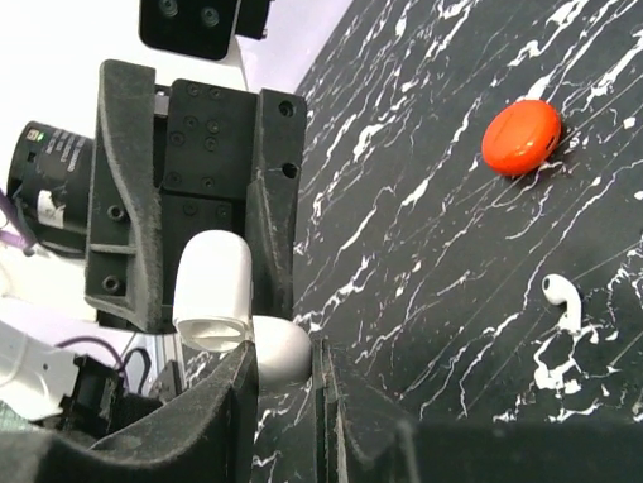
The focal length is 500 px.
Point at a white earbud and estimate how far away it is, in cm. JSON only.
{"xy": [558, 290], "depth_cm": 25.5}
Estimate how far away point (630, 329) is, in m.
0.230
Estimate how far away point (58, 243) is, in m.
0.303
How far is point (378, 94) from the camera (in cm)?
50.8
